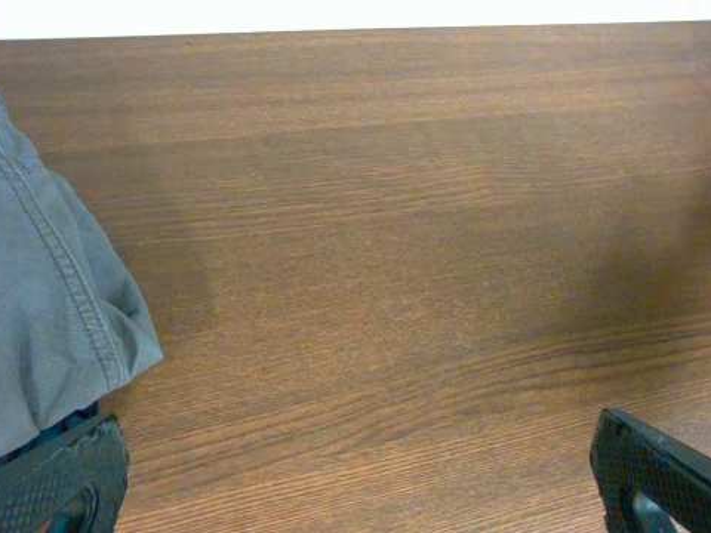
Input: How far in the gripper's pointing direction does the cloth located at column 21, row 330 lie beyond the fingertips? Reply in plain English.
Output: Still 11.7 cm.
Input: How far to the left or right of where the gripper is pointing is the cloth located at column 21, row 330? Reply in plain English.
Output: 16.0 cm left, more or less.
